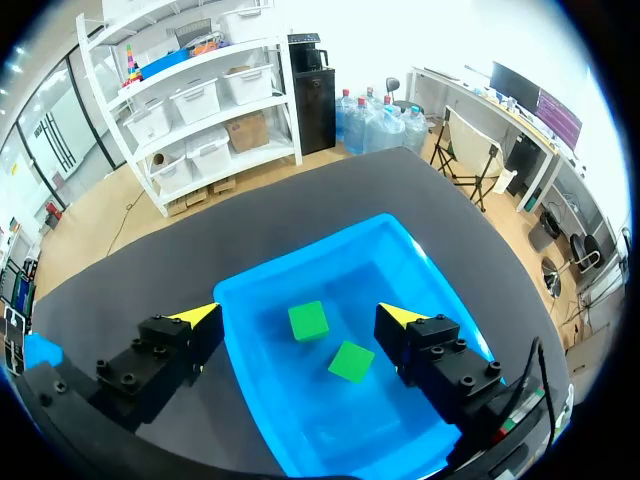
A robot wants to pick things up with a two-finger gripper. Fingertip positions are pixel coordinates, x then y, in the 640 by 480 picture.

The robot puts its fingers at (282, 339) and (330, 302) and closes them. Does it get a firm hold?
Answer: Yes

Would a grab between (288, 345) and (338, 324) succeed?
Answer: Yes

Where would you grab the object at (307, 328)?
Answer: [[283, 331], [336, 317]]

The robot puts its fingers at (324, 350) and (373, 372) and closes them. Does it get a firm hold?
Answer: Yes

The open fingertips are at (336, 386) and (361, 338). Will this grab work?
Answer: Yes

